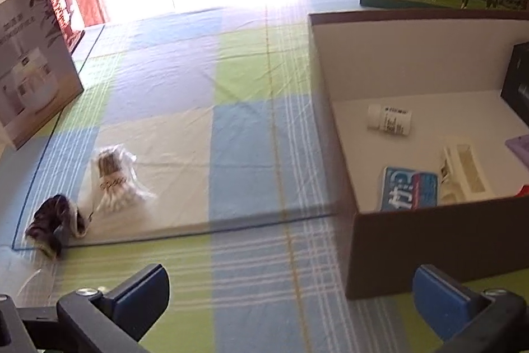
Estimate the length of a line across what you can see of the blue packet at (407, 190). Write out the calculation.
Real size ≈ 4.9 cm
Edge pixels: (381, 188), (437, 193)
Apparent size = √((437 - 381)² + (193 - 188)²) = 56 px
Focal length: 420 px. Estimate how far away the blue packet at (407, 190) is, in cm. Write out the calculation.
Distance = focal length · real size / apparent size = 420 · 4.9 / 56 = 36.8 cm
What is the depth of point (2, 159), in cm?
43.9
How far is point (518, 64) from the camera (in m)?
0.417
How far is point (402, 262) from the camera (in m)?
0.275
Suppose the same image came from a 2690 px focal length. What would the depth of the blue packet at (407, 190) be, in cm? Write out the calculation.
Distance = focal length · real size / apparent size = 2690 · 4.9 / 56 = 235.4 cm
